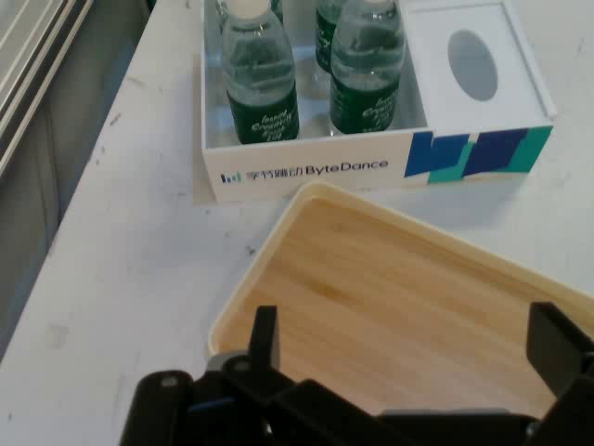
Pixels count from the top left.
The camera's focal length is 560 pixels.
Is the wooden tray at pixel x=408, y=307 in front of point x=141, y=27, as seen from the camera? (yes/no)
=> Yes
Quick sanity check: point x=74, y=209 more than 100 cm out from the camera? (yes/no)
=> No
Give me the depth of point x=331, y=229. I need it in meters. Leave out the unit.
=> 0.517
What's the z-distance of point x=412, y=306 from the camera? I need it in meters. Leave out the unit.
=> 0.477
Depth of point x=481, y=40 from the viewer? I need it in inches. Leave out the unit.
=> 20.6
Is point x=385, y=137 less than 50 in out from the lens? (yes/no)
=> Yes
